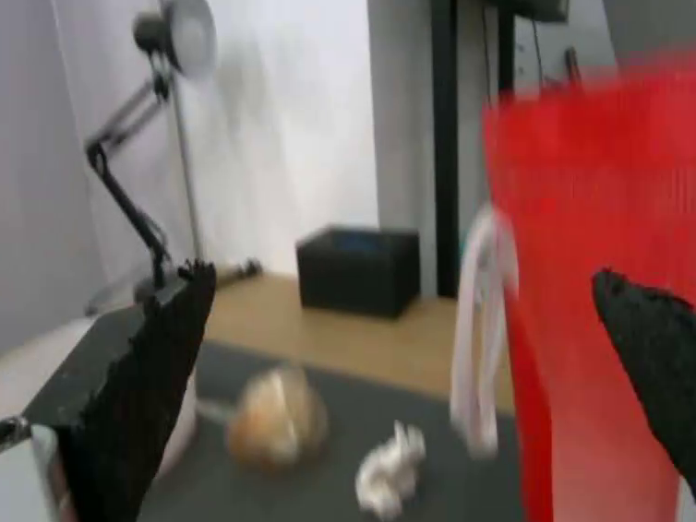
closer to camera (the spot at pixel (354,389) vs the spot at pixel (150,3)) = The spot at pixel (354,389)
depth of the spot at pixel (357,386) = 60.6 cm
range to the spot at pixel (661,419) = 9.3 cm
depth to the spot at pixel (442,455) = 48.1 cm
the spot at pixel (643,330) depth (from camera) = 9.8 cm
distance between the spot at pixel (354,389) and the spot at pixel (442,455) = 15.6 cm
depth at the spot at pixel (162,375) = 9.7 cm
